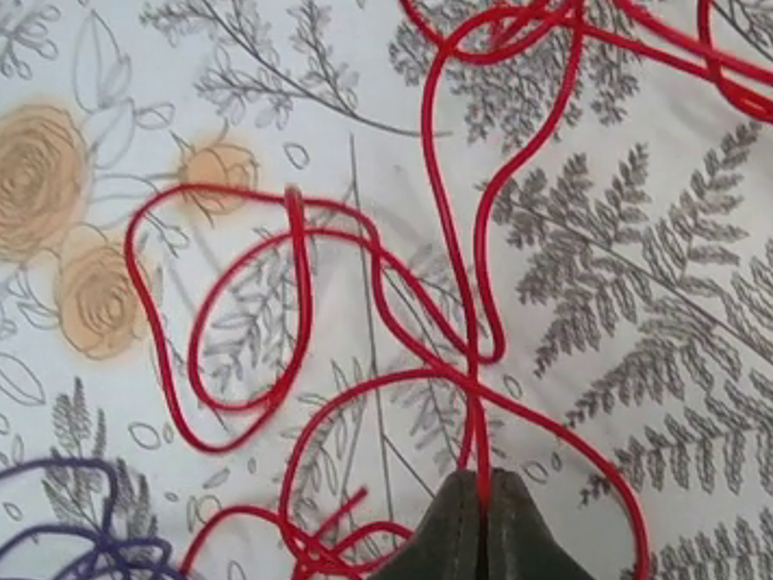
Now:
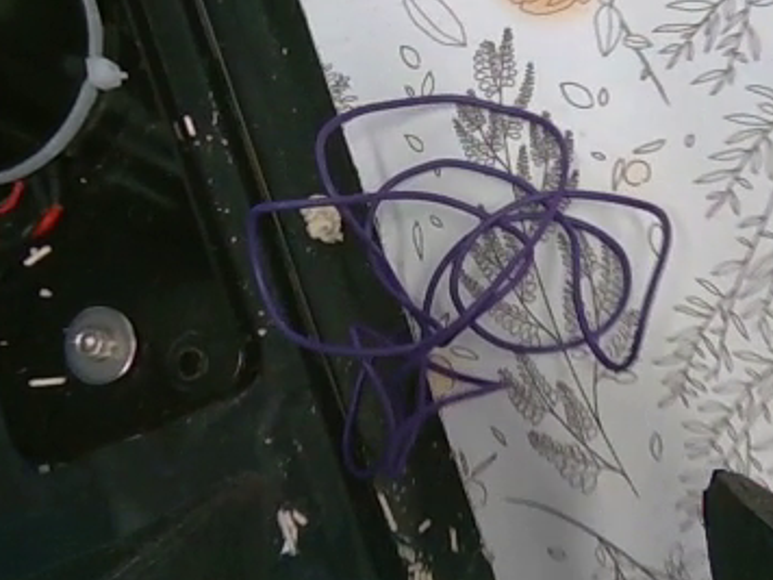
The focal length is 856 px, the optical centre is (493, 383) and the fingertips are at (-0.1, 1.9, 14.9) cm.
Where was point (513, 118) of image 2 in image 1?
[92, 470]
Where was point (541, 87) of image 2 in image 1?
[113, 434]
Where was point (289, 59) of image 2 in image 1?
out of view
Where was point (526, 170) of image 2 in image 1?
[110, 523]
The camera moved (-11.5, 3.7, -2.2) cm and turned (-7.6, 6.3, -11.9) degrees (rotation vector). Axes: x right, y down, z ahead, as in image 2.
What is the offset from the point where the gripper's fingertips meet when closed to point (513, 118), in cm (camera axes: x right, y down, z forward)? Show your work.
Match in image 1: (92, 470)
Lens distortion: small
With the camera's turn undone = (92, 470) rotated by (7.6, -6.3, 11.9) degrees = (-28, 259)
Shift in x = -28 - 513 = -541 px
Pixels from centre = -28 - 493 = -521 px
Depth = (focal length * move right - pixels from centre * move ahead) / shift = (856 * (-11.5) - (-521) * (-2.2)) / (-541) = (-9844 - 1146.2) / (-541) = -10990.2 / (-541) = 20.3 cm
Right of the camera = (x - centre x) * depth / focal length = (513 - 493) * 20.3 / 856 = 0.5 cm
Down from the camera = (y - centre y) * depth / focal length = (118 - 383) * 20.3 / 856 = -6.3 cm
Offset = (right, down, depth) - fingertips = (0.5, -6.3, 20.3) - (-0.1, 1.9, 14.9) = (0.6, -8.2, 5.4) cm
If I closed now, would that point be between the fingertips? no
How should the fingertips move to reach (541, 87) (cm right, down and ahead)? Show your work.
Match in image 1: (113, 434)
Lens distortion: small
With the camera's turn undone = (113, 434) rotated by (7.6, -6.3, 11.9) degrees = (1, 226)
Shift in x = 1 - 541 = -540 px
Pixels from centre = 1 - 493 = -492 px
Depth = (focal length * move right - pixels from centre * move ahead) / shift = (856 * (-11.5) - (-492) * (-2.2)) / (-540) = (-9844 - 1082.4) / (-540) = -10926.4 / (-540) = 20.2 cm
Right of the camera = (x - centre x) * depth / focal length = (541 - 493) * 20.2 / 856 = 1.1 cm
Down from the camera = (y - centre y) * depth / focal length = (87 - 383) * 20.2 / 856 = -7.0 cm
Offset = (right, down, depth) - fingertips = (1.1, -7.0, 20.2) - (-0.1, 1.9, 14.9) = (1.2, -8.9, 5.3) cm
If I closed now, would that point be between the fingertips? no
